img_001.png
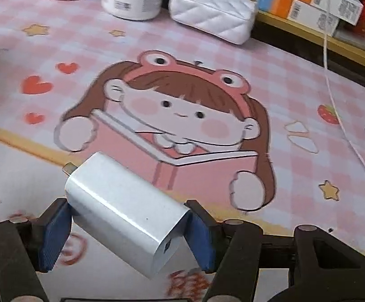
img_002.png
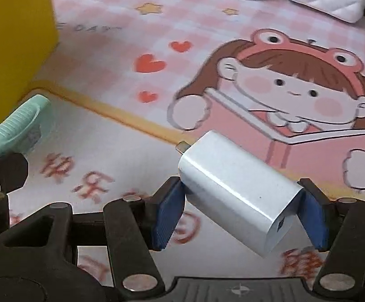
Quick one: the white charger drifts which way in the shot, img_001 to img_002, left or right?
right
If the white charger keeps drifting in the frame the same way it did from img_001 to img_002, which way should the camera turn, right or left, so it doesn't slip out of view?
right
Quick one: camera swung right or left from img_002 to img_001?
right
